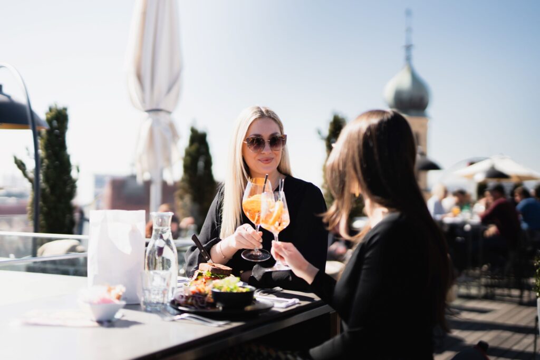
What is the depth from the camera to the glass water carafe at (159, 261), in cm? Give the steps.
Opposite edges: (165, 211), (169, 300)
True size across the line of sight ≈ 31.8 cm
Size in pixels = √((169 − 165)² + (300 − 211)²) = 89 px
Focal length ≈ 490 px
Distance = focal length × true size / size in pixels = 490 × 31.8 / 89 = 175.1 cm
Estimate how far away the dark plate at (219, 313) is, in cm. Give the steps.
Opposite edges: (170, 306), (273, 306)
True size across the line of sight ≈ 34.2 cm
Size in pixels = 273 − 170 = 103 px
Distance = focal length × true size / size in pixels = 490 × 34.2 / 103 = 162.7 cm
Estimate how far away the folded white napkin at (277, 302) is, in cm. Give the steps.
Opposite edges: (255, 299), (299, 301)
True size across the line of sight ≈ 16.9 cm
Size in pixels = √((299 − 255)² + (301 − 299)²) = 44 px
Distance = focal length × true size / size in pixels = 490 × 16.9 / 44 = 188.2 cm
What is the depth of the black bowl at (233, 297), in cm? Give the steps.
Opposite edges: (212, 299), (253, 297)
True size across the line of sight ≈ 13.7 cm
Size in pixels = √((253 − 212)² + (299 − 297)²) = 41 px
Distance = focal length × true size / size in pixels = 490 × 13.7 / 41 = 163.7 cm
